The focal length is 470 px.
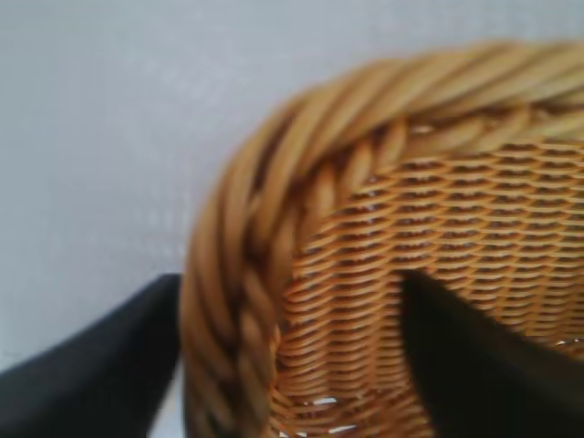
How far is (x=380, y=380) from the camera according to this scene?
0.693 feet

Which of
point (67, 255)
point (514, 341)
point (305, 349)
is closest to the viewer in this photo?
point (514, 341)

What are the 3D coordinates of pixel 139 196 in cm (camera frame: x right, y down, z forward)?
(-5.2, -0.3, 15.5)

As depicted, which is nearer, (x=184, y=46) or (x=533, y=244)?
(x=184, y=46)

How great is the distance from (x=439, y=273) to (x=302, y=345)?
63 millimetres

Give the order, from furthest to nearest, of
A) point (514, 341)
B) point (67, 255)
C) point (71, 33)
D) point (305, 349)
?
1. point (305, 349)
2. point (67, 255)
3. point (71, 33)
4. point (514, 341)

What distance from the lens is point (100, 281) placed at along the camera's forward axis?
0.163m

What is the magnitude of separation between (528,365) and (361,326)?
0.123 metres

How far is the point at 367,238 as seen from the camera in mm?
177

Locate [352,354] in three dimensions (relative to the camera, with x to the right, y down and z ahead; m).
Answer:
(0.023, 0.062, 0.199)

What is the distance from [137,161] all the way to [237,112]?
1.40 inches

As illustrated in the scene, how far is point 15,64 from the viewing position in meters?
0.129

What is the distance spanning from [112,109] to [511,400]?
0.414ft

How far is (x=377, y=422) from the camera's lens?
0.205 meters

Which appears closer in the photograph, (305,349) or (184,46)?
(184,46)

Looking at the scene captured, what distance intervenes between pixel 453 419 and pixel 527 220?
0.415ft

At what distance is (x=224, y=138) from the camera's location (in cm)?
15.6

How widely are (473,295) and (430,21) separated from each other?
0.111m

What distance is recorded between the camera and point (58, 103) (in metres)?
0.136

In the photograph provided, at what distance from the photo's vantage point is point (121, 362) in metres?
0.083

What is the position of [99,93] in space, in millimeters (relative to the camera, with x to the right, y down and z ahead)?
(-58, -33, 138)

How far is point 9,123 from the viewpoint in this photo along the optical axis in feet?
0.440

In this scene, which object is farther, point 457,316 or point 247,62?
point 247,62
